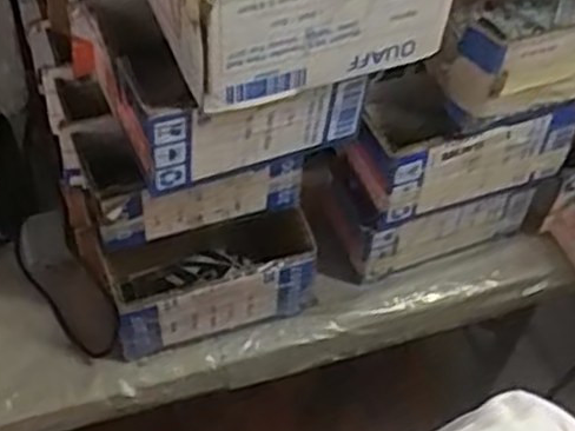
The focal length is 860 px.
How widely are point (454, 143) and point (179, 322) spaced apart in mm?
238

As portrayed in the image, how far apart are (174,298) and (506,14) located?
1.038 ft

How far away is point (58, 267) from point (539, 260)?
1.331 feet

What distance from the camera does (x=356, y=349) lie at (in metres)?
0.715

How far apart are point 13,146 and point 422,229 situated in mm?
342

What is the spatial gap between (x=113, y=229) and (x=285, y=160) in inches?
5.16

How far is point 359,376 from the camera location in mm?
1077

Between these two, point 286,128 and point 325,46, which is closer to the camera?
point 325,46

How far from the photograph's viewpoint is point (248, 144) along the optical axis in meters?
0.555

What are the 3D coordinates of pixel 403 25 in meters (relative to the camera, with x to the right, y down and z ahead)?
(0.065, -0.107, 0.504)

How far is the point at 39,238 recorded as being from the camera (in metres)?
0.741

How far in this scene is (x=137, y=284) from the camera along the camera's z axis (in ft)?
2.323

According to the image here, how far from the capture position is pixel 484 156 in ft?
2.101

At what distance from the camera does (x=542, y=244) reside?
0.757 meters

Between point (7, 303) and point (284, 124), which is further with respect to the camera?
point (7, 303)

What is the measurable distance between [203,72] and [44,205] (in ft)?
1.030

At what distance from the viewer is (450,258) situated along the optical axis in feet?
2.438

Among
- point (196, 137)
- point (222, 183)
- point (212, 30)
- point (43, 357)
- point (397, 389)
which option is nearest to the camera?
point (212, 30)

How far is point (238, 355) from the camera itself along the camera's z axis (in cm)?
68.4

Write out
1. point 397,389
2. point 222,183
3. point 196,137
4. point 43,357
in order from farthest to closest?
point 397,389
point 43,357
point 222,183
point 196,137

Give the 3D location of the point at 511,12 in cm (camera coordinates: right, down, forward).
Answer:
(16.0, -14.6, 65.1)

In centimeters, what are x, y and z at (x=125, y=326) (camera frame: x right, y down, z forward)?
(-12.0, 8.2, 62.3)

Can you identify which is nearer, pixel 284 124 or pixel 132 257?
pixel 284 124
